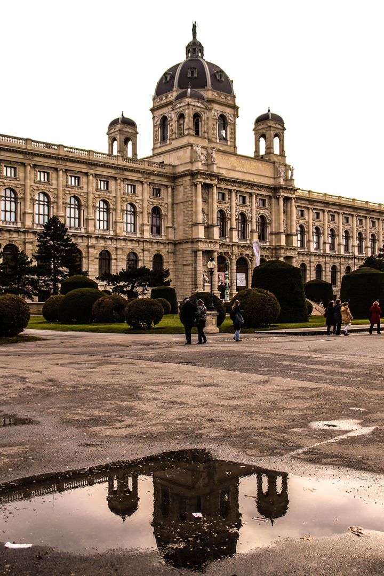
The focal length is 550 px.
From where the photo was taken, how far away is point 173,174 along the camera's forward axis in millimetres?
63719

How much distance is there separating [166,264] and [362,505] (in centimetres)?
5900

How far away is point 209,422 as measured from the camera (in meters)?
6.68

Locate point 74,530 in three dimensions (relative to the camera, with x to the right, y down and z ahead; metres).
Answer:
(-0.77, 1.60, 3.61)

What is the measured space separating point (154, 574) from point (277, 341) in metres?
18.5

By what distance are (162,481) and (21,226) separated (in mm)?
49704

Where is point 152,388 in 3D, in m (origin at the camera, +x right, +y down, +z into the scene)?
(-0.66, 1.67, 9.07)

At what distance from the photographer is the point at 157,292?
46156mm

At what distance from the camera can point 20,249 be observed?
2004 inches

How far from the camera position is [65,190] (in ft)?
180

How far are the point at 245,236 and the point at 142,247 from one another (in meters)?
14.7

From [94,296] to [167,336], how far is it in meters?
9.44

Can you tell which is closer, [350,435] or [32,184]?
[350,435]

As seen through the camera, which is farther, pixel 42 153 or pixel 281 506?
pixel 42 153

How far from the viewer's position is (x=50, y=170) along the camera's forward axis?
53875 mm

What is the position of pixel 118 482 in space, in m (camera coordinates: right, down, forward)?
(-0.61, 1.60, 4.50)

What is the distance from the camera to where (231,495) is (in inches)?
166

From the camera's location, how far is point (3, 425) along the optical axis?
21.3ft

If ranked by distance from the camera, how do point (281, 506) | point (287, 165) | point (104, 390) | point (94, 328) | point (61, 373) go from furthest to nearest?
point (287, 165), point (94, 328), point (61, 373), point (104, 390), point (281, 506)

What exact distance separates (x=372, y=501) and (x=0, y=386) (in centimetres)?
686

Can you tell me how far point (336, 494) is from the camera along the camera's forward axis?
14.1 ft

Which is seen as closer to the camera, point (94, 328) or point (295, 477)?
point (295, 477)

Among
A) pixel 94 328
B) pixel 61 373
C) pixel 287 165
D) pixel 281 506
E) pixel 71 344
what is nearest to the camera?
pixel 281 506
